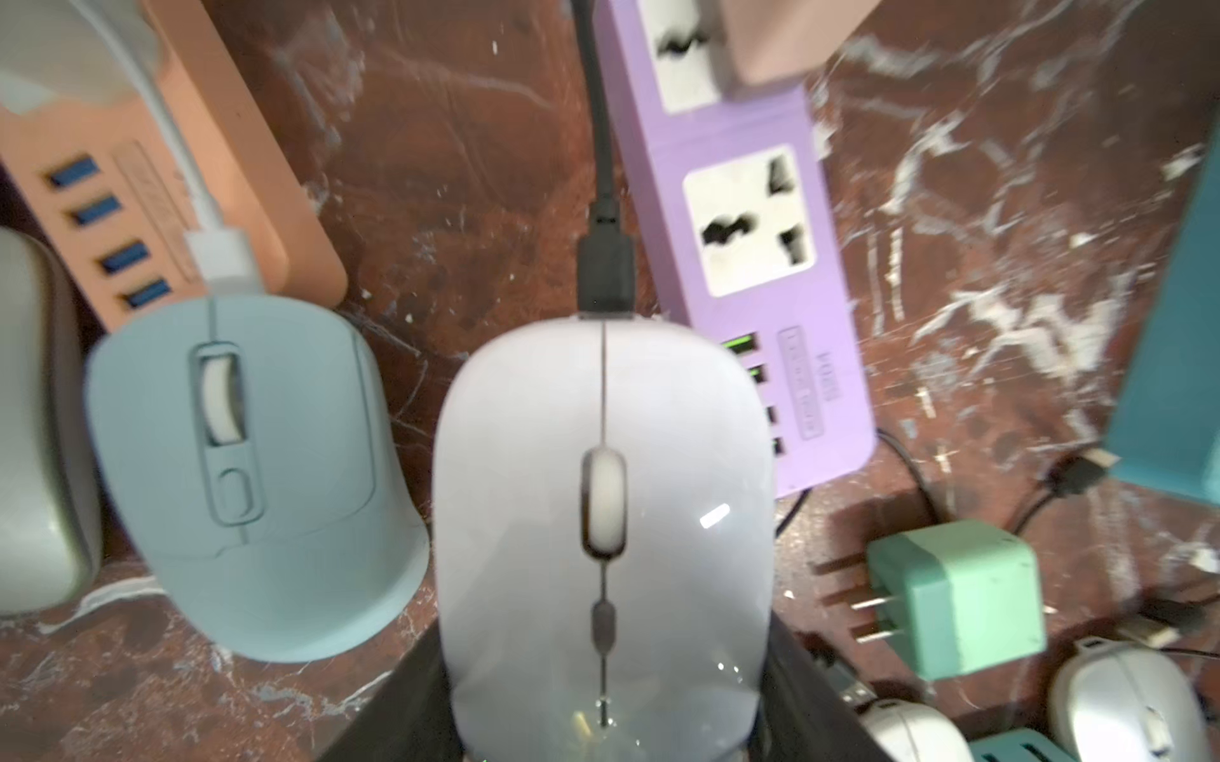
Measured end to end, the wireless mouse @ <235, 401> is approximately 9.4 centimetres.
From where the picture was taken, the wireless mouse @ <235, 401> is about 9.7 centimetres away.
